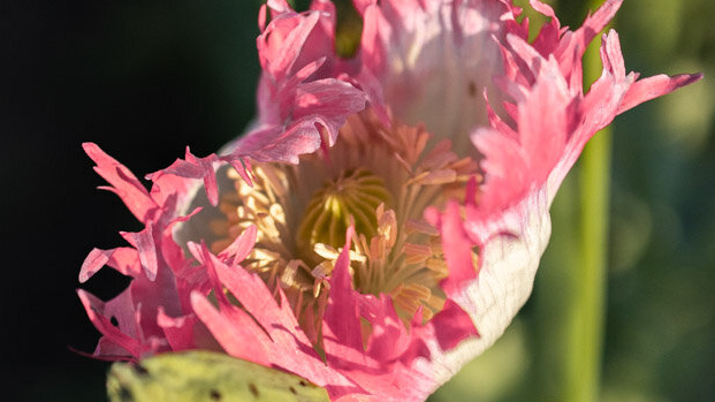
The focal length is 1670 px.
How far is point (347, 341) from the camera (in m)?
0.165
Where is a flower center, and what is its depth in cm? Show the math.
Pixel: (344, 199)
Edge pixels: (211, 245), (464, 195)
Span in pixels = √((464 - 211)² + (245 - 195)²) = 258 px
True span ≈ 3.0 cm
Depth = focal length × true span / span in pixels = 1670 × 3.0 / 258 = 19.4 cm
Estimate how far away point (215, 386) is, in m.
0.152
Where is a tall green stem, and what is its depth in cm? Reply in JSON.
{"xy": [584, 313], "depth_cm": 21.3}
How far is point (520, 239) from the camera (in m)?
0.164
